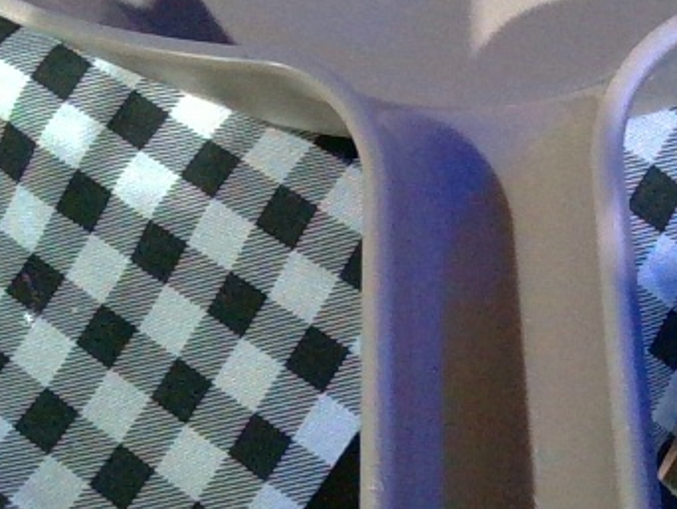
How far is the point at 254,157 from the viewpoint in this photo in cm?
17.1

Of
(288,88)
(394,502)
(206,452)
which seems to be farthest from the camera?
(206,452)

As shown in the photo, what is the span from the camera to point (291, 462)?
0.16 meters

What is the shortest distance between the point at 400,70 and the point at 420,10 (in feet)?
0.05

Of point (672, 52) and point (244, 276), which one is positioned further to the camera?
point (244, 276)

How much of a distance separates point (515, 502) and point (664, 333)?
8.9 cm

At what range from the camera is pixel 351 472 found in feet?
0.30

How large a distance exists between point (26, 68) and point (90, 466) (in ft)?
0.30

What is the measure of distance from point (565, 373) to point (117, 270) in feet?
0.38

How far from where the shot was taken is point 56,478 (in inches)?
6.65

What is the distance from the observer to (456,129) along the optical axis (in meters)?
0.11

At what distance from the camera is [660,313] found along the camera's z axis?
0.519 feet

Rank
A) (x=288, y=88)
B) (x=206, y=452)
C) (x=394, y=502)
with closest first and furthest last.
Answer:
(x=394, y=502) < (x=288, y=88) < (x=206, y=452)

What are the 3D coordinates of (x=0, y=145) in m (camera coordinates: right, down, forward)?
(-0.076, -0.024, 0.187)

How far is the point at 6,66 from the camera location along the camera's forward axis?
19.0cm

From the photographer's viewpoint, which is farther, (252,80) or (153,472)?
(153,472)

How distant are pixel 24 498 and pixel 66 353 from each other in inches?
1.22

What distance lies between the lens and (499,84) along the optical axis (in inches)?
6.29

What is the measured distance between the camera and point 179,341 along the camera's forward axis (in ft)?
0.55

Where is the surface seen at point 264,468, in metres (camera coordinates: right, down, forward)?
(-0.015, 0.043, 0.160)

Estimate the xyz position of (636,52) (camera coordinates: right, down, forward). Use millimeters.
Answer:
(33, -22, 84)

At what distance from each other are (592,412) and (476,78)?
9.8 cm
